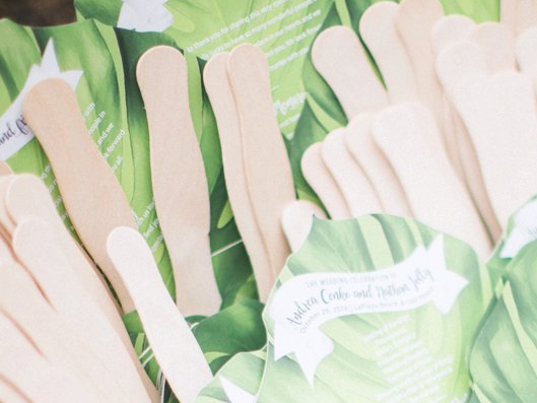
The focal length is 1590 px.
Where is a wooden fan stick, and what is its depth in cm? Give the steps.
Pixel: (179, 179)
Edge pixels: (159, 44), (200, 313)
Size in pixels = √((200 − 159)² + (313 − 44)²) = 272 px
True size ≈ 11.8 cm
Depth = focal length × true size / size in pixels = 1590 × 11.8 / 272 = 69.0 cm
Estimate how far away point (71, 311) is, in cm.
63.2
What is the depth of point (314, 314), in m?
0.667
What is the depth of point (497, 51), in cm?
74.7
